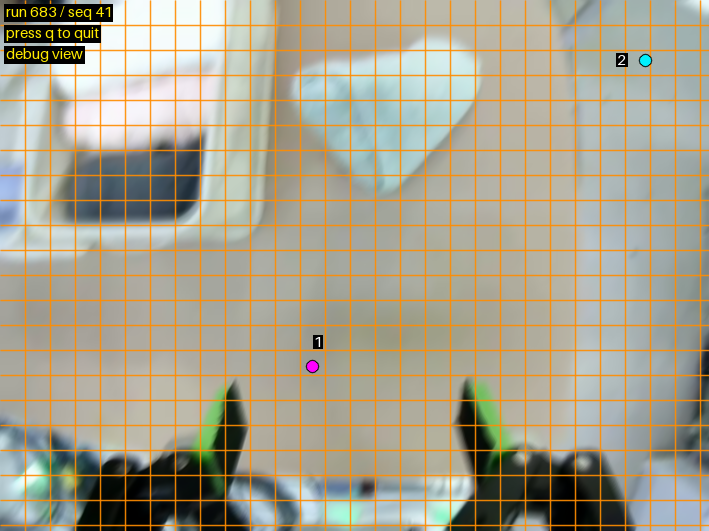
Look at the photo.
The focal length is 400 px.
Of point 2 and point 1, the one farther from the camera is point 2.
